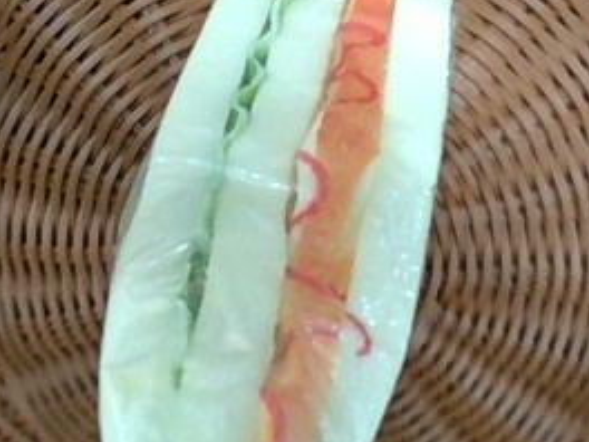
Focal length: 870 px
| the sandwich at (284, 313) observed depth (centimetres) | 14.2 |
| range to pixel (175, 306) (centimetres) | 14.4 |
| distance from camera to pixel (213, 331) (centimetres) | 14.1 |
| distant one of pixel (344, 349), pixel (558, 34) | pixel (558, 34) |
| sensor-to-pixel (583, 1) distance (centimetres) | 23.4 |
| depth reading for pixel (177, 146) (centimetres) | 16.4 |
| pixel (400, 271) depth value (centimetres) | 14.4 |
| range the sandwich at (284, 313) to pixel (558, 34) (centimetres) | 13.6 |
